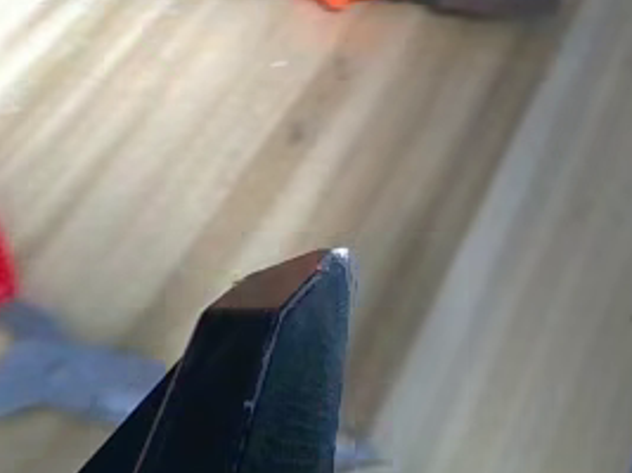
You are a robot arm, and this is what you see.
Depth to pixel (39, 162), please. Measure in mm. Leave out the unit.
239

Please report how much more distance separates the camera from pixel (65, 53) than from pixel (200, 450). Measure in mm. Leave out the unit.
190

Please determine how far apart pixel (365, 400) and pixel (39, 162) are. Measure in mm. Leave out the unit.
101

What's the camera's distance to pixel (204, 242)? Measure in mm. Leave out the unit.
223

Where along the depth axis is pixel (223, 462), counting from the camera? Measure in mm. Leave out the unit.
69

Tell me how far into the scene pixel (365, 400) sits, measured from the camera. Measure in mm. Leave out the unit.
199

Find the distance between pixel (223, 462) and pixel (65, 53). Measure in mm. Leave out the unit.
211

